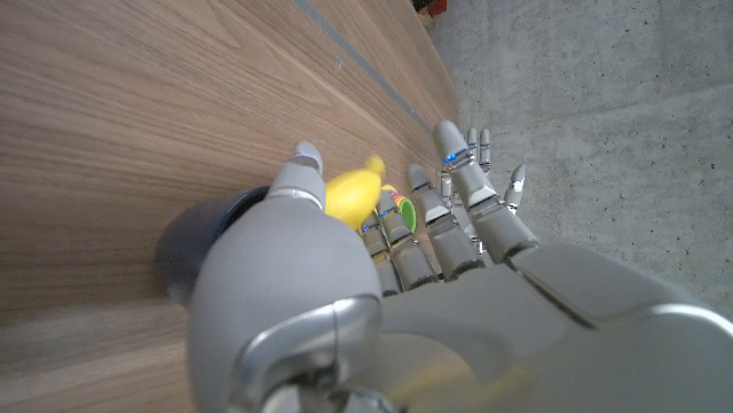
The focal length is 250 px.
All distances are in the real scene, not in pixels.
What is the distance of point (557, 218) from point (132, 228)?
34.91 inches

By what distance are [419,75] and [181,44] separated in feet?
1.81

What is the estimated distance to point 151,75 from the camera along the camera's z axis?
0.19 m

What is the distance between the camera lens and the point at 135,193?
179 mm

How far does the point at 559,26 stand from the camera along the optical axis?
78.1cm

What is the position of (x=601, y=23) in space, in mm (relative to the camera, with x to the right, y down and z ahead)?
(666, -510, 723)

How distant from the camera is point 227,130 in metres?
0.23

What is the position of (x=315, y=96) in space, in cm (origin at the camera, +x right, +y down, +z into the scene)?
(-6.8, -14.5, 32.9)

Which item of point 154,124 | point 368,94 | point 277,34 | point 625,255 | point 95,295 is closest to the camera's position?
point 95,295

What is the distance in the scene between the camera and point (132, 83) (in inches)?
7.11

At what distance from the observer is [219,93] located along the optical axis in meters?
0.23

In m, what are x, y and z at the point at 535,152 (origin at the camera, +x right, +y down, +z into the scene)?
(0.509, -0.186, 0.771)

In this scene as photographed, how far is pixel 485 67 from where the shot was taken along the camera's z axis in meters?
0.89

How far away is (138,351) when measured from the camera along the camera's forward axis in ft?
0.58

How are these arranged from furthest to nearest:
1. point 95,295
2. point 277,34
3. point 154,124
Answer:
point 277,34, point 154,124, point 95,295

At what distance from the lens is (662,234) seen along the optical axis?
1.978ft

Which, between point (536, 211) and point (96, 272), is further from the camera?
point (536, 211)

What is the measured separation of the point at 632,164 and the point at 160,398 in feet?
3.21

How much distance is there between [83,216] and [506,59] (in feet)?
3.51

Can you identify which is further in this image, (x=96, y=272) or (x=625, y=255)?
(x=625, y=255)

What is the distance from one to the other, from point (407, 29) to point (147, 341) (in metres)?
0.67

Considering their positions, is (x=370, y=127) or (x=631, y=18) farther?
(x=631, y=18)

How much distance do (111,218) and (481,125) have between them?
945 mm
